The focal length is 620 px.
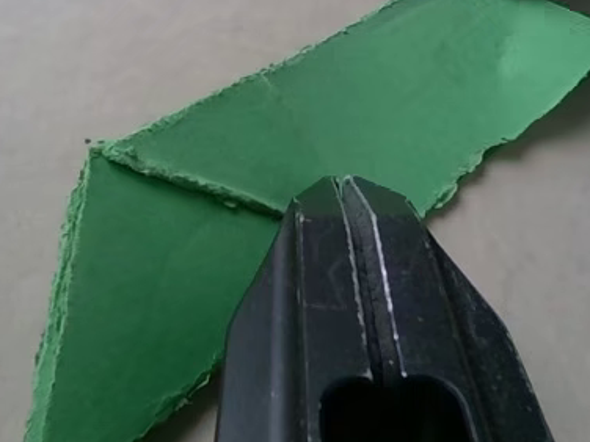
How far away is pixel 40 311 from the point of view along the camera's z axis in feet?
0.302

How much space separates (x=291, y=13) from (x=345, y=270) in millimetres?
80

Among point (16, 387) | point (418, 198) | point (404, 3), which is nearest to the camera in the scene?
point (16, 387)

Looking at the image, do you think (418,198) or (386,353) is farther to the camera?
(418,198)

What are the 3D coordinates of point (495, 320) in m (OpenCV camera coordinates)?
(0.022, 0.011, 0.068)

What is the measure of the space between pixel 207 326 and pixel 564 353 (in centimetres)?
5.7

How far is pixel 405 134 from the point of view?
11.5cm

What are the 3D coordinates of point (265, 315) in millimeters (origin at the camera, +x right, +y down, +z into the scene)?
(-3, 10, 65)

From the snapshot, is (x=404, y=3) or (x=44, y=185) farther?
(x=404, y=3)

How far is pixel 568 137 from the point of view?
0.124 m

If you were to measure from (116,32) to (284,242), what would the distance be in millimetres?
73

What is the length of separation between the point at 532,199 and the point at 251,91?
0.185 feet

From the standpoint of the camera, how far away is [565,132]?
0.124 metres

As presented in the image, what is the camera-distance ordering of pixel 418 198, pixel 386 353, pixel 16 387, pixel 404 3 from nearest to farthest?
pixel 386 353 < pixel 16 387 < pixel 418 198 < pixel 404 3

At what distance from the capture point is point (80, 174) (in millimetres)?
103

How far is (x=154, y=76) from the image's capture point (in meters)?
0.118

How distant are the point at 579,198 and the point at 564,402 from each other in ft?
0.131

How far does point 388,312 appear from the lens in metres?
0.065

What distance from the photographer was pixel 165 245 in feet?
0.302

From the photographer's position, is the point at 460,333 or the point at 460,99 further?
the point at 460,99

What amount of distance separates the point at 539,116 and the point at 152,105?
2.98 inches

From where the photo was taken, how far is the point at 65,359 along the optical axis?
8.2 centimetres

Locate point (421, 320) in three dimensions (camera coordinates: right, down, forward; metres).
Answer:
(0.013, 0.010, 0.065)
